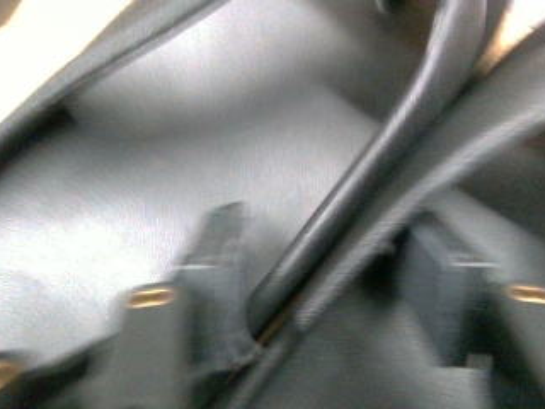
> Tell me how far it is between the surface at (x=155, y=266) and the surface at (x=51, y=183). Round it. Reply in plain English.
About 6cm apart.
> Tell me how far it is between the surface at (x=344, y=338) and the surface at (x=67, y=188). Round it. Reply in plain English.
About 12cm apart.
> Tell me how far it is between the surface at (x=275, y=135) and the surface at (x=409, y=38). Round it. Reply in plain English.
About 7cm apart.
